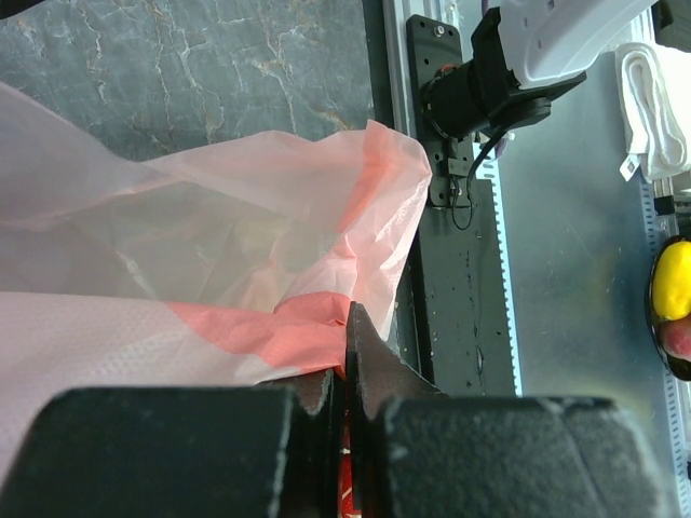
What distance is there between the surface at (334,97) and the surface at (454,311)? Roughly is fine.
roughly 24 centimetres

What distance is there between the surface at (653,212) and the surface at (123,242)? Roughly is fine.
roughly 76 centimetres

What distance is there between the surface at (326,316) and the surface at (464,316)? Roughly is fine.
roughly 34 centimetres

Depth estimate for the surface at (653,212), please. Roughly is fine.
68 centimetres or so.

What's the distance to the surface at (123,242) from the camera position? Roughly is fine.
That's 28 centimetres.

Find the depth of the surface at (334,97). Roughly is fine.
The depth is 38 centimetres.

